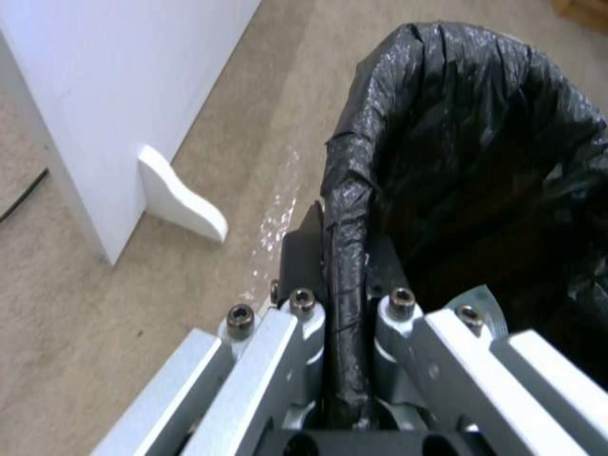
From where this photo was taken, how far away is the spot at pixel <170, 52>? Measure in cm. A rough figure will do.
I'd estimate 47cm.
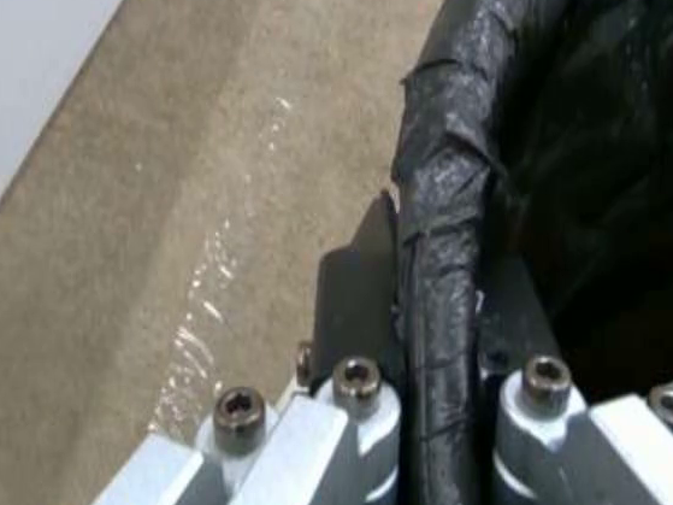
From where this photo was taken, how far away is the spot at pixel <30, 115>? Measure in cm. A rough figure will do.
I'd estimate 55cm.
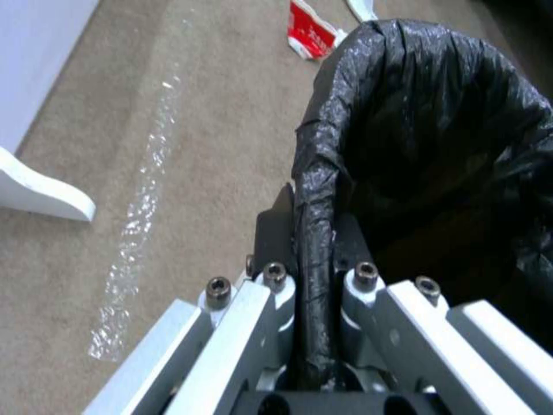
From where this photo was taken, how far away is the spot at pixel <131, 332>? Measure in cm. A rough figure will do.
I'd estimate 42cm.
